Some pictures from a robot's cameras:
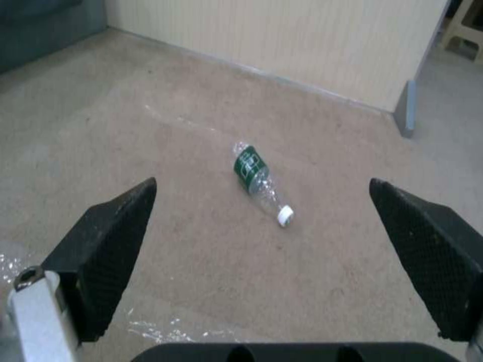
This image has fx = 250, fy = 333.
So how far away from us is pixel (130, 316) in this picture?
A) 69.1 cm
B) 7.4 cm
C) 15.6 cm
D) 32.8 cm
D
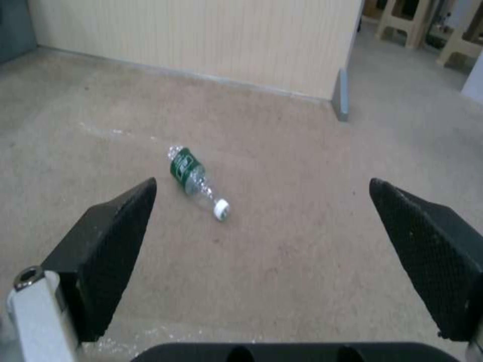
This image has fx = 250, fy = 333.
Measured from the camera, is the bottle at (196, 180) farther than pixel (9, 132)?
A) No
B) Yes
A
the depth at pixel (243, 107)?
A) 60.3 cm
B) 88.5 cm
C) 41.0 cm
B
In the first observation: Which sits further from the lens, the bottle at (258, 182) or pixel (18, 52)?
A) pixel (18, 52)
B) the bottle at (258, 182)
A
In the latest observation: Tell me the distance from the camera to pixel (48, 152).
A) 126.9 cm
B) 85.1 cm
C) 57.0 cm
C
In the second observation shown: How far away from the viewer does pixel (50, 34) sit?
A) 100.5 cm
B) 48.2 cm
A
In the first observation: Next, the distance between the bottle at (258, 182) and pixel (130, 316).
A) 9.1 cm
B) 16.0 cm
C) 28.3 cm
C
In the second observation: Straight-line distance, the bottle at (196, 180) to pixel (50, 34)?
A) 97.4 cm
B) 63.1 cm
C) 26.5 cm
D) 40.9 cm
A
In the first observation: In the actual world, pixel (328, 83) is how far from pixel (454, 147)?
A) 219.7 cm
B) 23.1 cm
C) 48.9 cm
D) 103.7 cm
C
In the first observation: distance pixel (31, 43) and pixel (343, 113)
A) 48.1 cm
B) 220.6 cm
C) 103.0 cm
C
